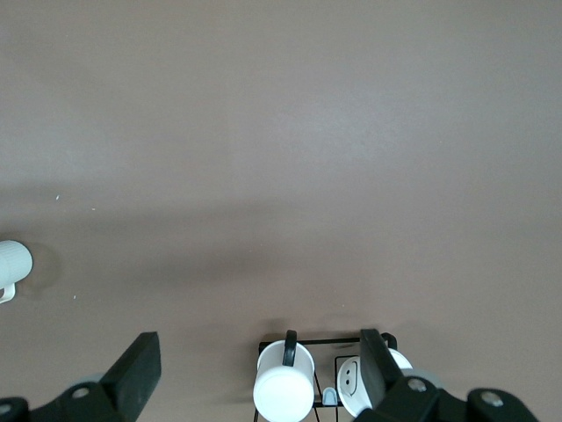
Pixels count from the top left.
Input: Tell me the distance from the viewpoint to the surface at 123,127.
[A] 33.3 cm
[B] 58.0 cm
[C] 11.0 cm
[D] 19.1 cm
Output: [B] 58.0 cm
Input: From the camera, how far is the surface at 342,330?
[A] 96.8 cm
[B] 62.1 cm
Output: [B] 62.1 cm
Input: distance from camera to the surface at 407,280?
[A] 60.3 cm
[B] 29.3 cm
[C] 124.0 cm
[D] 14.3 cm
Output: [A] 60.3 cm
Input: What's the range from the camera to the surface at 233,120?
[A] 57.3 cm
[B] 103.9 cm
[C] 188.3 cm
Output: [A] 57.3 cm
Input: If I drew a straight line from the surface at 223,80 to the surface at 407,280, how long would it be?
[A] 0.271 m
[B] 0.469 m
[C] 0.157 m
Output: [B] 0.469 m
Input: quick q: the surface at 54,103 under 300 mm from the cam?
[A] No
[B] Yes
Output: [A] No
